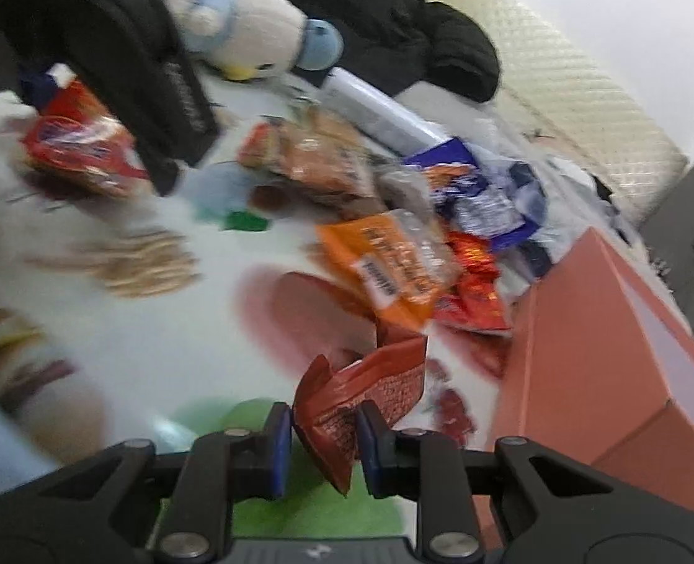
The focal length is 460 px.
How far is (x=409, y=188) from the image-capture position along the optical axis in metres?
0.37

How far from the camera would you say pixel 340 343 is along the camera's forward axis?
252mm

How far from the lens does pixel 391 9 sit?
2.418ft

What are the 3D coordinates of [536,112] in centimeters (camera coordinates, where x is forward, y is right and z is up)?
(173.9, 80.2, 71.8)

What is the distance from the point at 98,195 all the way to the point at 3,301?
0.09 metres

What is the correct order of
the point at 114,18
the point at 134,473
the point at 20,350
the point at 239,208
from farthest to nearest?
the point at 239,208, the point at 20,350, the point at 114,18, the point at 134,473

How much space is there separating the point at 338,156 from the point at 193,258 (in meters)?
0.17

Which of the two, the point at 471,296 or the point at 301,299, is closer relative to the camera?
the point at 301,299

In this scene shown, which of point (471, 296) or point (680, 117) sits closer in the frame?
point (471, 296)

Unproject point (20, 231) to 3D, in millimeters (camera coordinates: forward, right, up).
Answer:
(169, -147, 25)

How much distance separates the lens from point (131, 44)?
4.23 inches

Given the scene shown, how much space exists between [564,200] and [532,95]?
3.895 ft

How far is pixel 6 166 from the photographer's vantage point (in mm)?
187

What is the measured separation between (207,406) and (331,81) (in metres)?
0.48

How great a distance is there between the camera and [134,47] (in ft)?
0.36

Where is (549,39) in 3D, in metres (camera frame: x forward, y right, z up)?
(1.606, 0.860, 1.022)

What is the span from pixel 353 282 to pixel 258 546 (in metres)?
0.26

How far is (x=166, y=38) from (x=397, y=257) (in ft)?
0.72

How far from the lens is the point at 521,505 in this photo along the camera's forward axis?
70mm

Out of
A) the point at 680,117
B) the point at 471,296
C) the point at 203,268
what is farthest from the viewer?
the point at 680,117

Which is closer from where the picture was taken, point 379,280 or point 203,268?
point 203,268

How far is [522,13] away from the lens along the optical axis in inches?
62.71

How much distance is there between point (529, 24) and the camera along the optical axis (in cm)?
160.3
